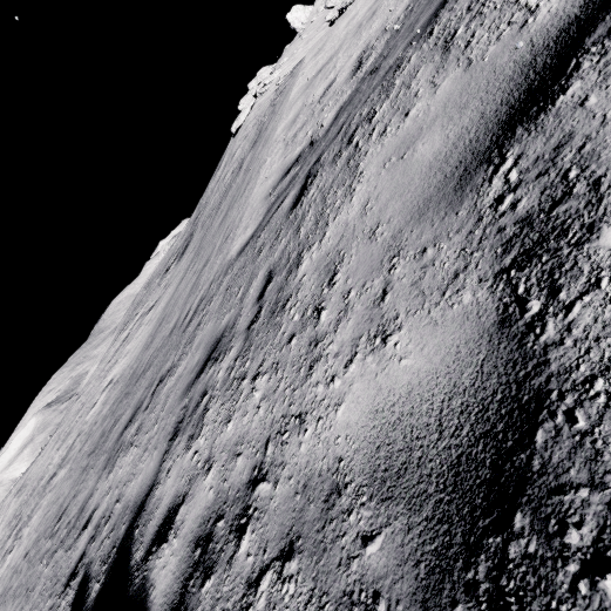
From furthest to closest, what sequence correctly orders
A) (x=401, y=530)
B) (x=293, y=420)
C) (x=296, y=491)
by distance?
(x=293, y=420)
(x=296, y=491)
(x=401, y=530)

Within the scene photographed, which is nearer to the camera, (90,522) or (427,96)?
(427,96)

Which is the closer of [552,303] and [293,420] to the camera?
[552,303]

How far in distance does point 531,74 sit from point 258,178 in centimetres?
740

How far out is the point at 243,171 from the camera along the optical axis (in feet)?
44.3

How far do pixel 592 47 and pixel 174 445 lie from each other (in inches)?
175

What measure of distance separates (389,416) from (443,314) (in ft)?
1.53

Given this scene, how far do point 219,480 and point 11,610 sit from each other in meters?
9.27

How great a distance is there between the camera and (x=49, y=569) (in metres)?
6.62

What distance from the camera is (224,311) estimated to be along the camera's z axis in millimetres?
5134

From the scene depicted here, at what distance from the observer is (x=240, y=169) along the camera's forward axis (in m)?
14.7

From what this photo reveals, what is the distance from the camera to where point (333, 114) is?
6.70m

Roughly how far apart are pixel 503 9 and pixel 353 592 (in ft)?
10.1

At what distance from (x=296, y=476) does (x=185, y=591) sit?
1.13 meters

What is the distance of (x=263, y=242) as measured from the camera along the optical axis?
5091 millimetres

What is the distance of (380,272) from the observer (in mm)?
2073

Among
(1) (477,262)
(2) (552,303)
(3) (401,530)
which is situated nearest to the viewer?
(2) (552,303)

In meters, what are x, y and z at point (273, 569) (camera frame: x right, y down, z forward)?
(-0.14, 1.16, 1.66)

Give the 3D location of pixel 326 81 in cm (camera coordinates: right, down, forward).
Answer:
(47, -499, 834)

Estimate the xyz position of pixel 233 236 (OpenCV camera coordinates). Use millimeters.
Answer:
(-1483, -1442, 7811)

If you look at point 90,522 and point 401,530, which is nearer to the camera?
point 401,530

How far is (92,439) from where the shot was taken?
12.9 metres

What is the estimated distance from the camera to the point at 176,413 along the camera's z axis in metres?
4.71
